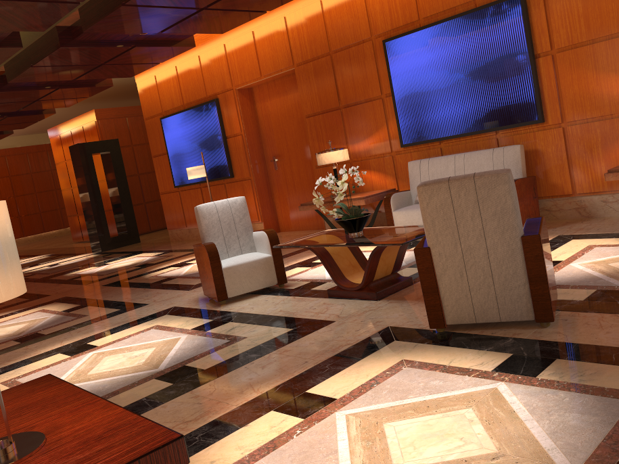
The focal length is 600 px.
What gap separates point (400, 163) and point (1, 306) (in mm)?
5890

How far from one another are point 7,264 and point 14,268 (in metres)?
0.03

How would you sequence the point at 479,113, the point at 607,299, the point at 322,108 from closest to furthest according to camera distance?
the point at 607,299 → the point at 479,113 → the point at 322,108

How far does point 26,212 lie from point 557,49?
72.5 feet

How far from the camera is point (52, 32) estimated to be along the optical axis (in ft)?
26.3

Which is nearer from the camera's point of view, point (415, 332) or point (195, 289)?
point (415, 332)

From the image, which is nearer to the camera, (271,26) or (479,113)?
(479,113)

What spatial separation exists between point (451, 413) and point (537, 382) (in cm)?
47

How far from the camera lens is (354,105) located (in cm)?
859

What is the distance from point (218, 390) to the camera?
3.53 metres

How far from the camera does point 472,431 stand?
98.1 inches

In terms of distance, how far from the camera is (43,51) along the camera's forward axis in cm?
834

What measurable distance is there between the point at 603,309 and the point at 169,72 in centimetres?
991

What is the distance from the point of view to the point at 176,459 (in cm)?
168

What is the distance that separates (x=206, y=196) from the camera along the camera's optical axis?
1169cm

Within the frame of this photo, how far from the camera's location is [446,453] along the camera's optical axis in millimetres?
2359

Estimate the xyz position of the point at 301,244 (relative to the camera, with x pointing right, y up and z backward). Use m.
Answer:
(-0.07, -0.11, -5.30)

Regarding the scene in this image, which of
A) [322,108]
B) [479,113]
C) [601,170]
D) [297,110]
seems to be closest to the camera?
[601,170]

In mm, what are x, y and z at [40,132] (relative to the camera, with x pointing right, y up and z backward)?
(-10701, 3955, -23901)

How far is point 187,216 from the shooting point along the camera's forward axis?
12.3 meters

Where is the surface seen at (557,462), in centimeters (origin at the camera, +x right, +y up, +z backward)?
(88, -82, -215)

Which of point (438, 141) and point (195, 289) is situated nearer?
point (195, 289)

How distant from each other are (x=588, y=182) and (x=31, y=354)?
582 centimetres
